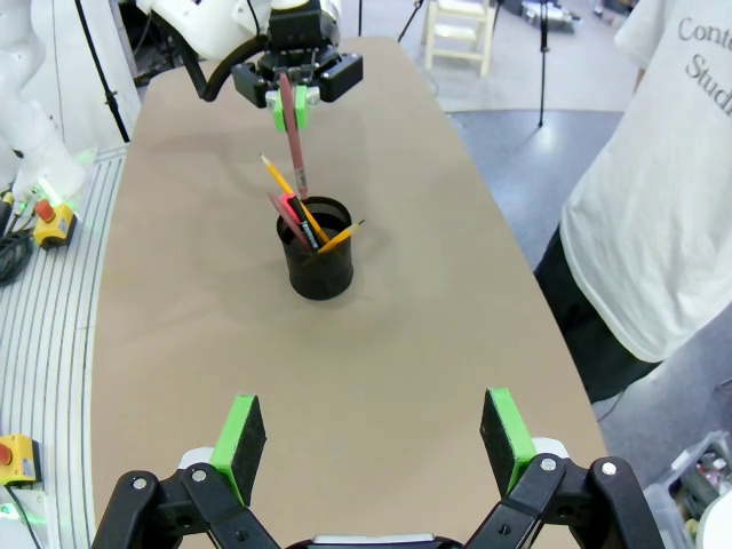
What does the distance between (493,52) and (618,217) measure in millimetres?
2856

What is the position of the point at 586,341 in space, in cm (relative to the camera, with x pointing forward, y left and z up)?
(69.4, -40.5, -10.1)

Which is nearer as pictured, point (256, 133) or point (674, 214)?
point (674, 214)

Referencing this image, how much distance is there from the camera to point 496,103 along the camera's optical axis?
2.365m

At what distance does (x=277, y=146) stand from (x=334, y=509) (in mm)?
554

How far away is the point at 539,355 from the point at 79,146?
2.001 meters

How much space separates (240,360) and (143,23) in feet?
11.698

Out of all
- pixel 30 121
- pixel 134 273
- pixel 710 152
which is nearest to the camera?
pixel 710 152

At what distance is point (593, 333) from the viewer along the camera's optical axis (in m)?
0.674

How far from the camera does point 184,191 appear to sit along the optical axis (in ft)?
2.002

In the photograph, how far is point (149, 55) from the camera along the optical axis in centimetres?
267.9

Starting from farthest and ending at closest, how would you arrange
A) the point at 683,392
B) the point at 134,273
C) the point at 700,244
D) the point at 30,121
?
the point at 683,392 → the point at 30,121 → the point at 134,273 → the point at 700,244

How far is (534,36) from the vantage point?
9.921 feet

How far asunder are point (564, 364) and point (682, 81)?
15.60 inches

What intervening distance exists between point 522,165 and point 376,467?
203.3 cm

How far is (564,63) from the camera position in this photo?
277.4cm

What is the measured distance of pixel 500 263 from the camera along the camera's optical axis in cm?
54.4

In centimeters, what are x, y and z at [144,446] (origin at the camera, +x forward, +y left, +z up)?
(40.4, 25.4, -18.3)

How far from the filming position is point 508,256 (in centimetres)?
55.0

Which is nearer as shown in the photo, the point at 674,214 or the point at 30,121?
the point at 674,214

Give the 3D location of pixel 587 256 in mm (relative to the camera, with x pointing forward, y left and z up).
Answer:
(633, -370, 50)

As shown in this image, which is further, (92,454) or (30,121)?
(30,121)

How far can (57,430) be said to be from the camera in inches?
20.68
